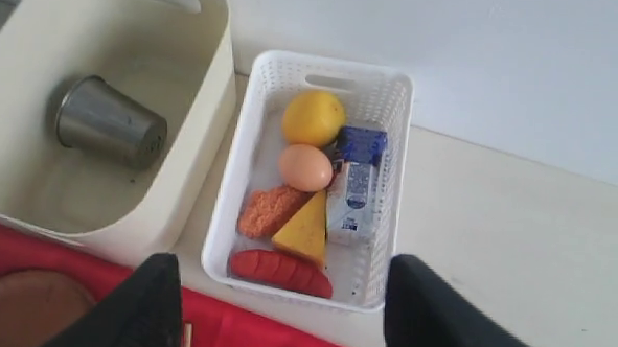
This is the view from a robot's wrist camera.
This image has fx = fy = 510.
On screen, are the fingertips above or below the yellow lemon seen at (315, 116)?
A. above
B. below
B
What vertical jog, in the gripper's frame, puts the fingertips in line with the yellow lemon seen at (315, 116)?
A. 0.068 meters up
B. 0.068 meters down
B
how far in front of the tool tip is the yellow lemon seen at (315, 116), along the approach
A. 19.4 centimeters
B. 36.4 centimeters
B
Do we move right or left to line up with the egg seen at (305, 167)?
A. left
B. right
B
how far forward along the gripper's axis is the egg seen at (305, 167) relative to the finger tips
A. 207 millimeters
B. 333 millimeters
B
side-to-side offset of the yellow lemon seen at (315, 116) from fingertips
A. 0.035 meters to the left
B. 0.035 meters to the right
B
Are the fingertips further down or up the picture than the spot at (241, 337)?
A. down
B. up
B
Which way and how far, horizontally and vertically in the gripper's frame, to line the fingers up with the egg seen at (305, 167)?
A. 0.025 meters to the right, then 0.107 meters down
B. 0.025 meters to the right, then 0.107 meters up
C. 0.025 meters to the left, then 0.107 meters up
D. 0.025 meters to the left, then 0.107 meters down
A
